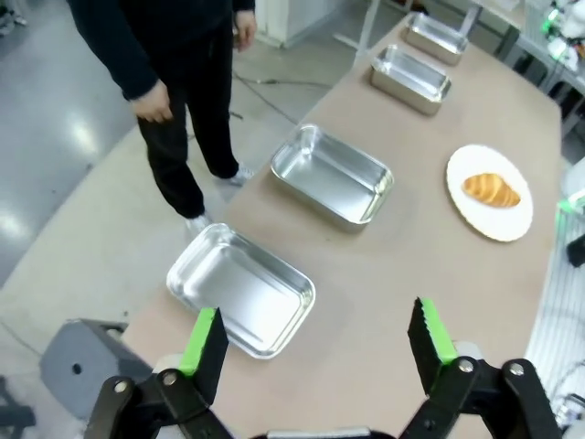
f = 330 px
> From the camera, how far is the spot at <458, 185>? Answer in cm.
~59 cm
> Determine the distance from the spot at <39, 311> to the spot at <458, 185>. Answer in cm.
~176 cm
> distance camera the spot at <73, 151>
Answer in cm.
~162 cm
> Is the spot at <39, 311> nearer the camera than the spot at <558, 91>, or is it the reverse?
the spot at <39, 311>
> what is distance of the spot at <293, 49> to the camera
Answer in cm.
~207 cm
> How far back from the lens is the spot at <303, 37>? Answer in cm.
~214 cm
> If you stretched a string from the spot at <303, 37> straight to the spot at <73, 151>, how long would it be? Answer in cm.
~173 cm
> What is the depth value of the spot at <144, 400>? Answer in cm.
~9 cm
